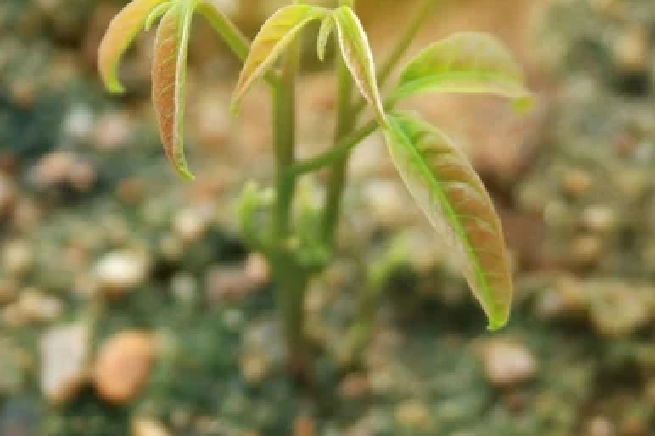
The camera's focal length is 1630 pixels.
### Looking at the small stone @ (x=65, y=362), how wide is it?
1.1 cm.

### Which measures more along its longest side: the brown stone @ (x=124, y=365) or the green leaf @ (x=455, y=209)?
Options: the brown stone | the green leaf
the green leaf

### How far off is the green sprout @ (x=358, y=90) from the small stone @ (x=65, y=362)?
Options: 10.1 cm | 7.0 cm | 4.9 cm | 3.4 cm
10.1 cm

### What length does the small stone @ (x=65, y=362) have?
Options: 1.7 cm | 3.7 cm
1.7 cm

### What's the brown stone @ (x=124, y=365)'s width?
1.1 cm.

